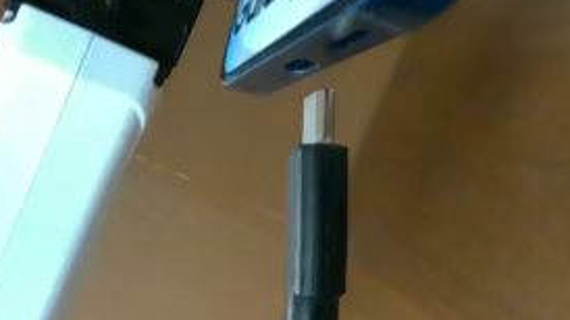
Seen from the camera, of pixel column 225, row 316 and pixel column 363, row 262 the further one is pixel column 225, row 316.
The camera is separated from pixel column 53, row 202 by 0.248 m.
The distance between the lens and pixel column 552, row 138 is 0.573 m.
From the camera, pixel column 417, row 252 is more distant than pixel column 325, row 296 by 0.609 m.
